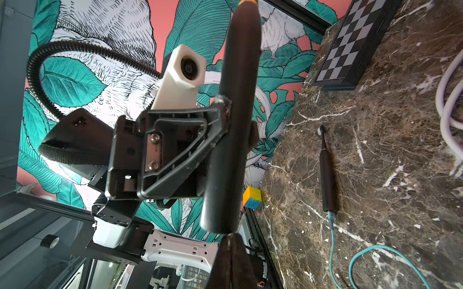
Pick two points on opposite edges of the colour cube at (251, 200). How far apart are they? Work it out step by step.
Physical size ≈ 7.6 cm
Opposite edges: (249, 207), (256, 188)
Apparent size = √((256 − 249)² + (207 − 188)²) = 20 px
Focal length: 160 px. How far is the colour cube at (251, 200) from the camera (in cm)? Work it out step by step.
Distance = focal length × physical size ÷ apparent size = 160 × 7.6 ÷ 20 = 60.8 cm
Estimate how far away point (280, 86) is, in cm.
66.7
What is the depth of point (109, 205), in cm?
20.9
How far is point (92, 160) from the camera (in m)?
0.17
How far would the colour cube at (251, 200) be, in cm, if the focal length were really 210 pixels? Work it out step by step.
Distance = focal length × physical size ÷ apparent size = 210 × 7.6 ÷ 20 = 79.8 cm
